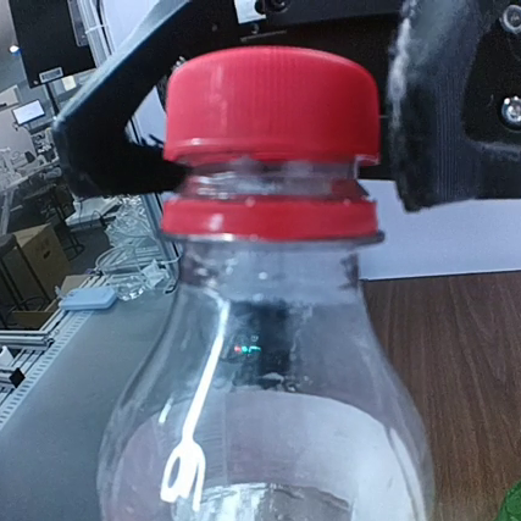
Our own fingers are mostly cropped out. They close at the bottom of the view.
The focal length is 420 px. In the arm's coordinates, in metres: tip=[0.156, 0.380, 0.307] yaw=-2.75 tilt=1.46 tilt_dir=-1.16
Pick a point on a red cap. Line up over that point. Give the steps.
Red cap: at (260, 103)
Spot straight below the gripper: (264, 512)
Gap right in the picture ~ 0.018 m
Gap up in the picture ~ 0.004 m
Picture right, in the arm's axes = (cos(yaw), sin(yaw)) = (cos(-2.75), sin(-2.75)) = (-0.924, -0.382)
Picture up, in the arm's axes = (-sin(yaw), cos(yaw)) = (0.382, -0.924)
Move = gap right * picture right + gap up * picture up = 0.018 * (-0.924, -0.382) + 0.004 * (0.382, -0.924) = (-0.015, -0.011) m
Goal = tip + move = (0.156, 0.380) + (-0.015, -0.011) = (0.141, 0.369) m
Distance to move = sqrt((-0.015)**2 + (-0.011)**2) = 0.019 m
Lined up before moving (within 0.02 m)? 0.019 < 0.02, so yes
